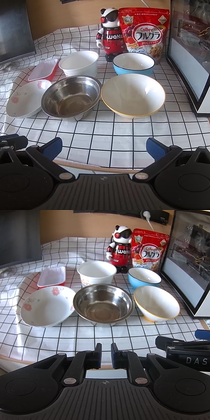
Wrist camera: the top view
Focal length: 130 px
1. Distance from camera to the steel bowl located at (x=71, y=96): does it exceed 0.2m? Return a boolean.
True
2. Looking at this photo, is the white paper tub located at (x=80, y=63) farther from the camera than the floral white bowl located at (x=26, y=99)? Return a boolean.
True
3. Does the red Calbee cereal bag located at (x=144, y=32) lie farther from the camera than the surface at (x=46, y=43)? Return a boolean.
False
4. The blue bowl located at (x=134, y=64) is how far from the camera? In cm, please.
44.1cm.
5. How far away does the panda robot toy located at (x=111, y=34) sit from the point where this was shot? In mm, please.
458mm.
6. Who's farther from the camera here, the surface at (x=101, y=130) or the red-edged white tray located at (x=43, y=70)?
The red-edged white tray located at (x=43, y=70).
